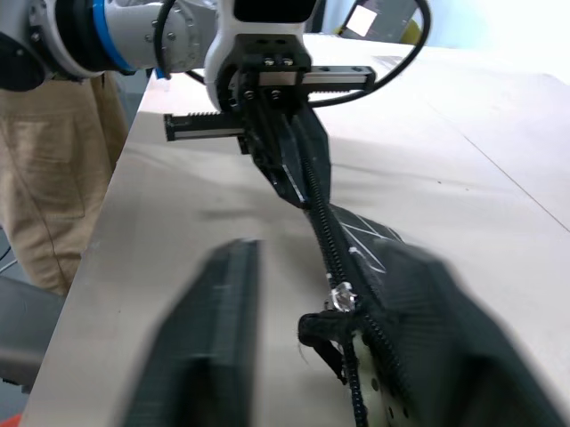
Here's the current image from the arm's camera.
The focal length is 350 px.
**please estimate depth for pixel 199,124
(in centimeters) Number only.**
19.1

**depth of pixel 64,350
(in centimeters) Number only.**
17.8

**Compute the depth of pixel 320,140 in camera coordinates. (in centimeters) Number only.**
16.9

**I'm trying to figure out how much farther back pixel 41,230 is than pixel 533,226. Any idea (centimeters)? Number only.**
44.4

